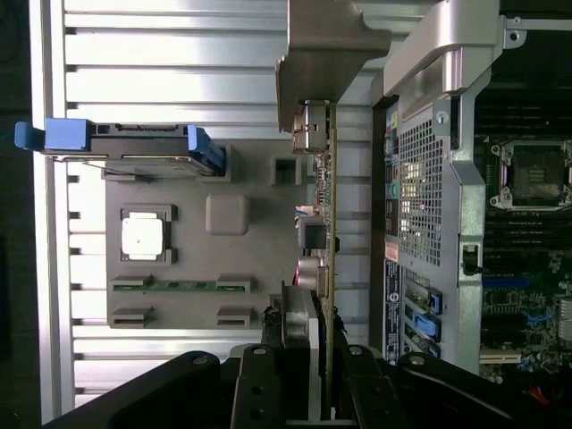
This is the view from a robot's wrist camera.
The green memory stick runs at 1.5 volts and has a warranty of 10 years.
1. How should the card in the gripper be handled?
Gently, by its edges or bracket
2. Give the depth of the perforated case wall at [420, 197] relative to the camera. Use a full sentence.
In this image, the depth of the perforated case wall at [420, 197] is roughly 11.4 inches.
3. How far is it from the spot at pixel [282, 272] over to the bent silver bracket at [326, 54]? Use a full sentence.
From the spot at pixel [282, 272] to the bent silver bracket at [326, 54] it is 12.5 inches.
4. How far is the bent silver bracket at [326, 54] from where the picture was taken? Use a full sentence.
From where the picture was taken, the bent silver bracket at [326, 54] is about 3.6 inches away.
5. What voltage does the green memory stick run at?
1.5 volts
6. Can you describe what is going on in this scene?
A black gripper is holding a circuit card edge-on above a ribbed metal surface. On the left, computer parts sit on a grey board with holders. On the right is an open computer case with a circuit board inside.
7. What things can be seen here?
There is a circuit card in a black gripper, a processor chip, a green memory stick, a part with blue ends, a grey board, a ribbed metal surface and an open computer case with a motherboard.
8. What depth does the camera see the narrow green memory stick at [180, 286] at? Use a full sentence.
The distance from the camera to the narrow green memory stick at [180, 286] is 14.6 inches.
